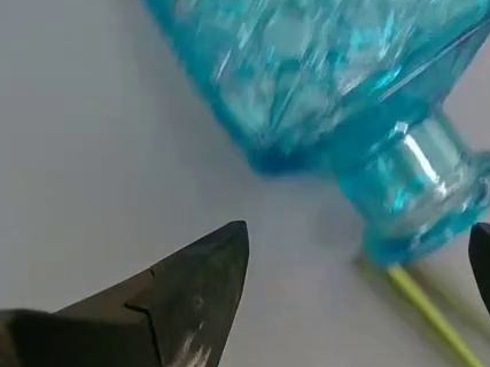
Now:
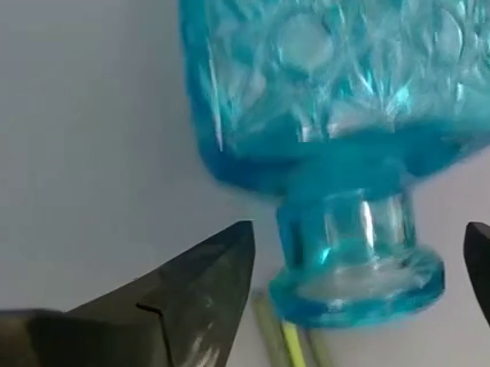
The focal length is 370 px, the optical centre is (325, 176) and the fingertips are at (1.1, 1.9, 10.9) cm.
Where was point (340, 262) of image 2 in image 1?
[411, 195]
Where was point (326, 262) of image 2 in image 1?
[401, 200]
